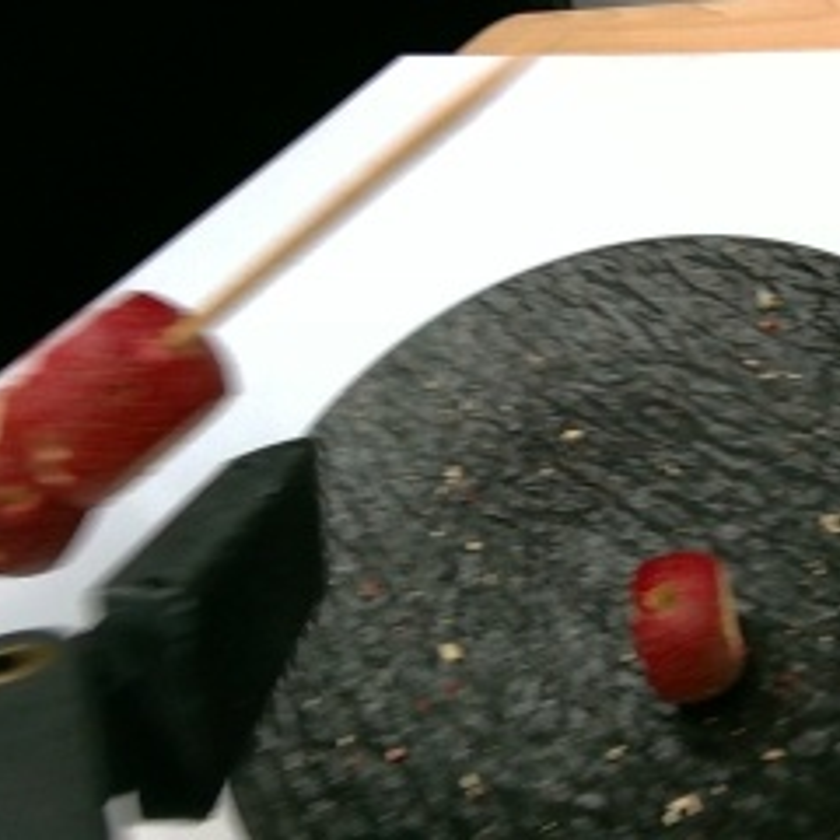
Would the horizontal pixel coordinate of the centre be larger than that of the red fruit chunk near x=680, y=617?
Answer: No.
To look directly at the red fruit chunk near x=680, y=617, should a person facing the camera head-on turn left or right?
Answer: Left.
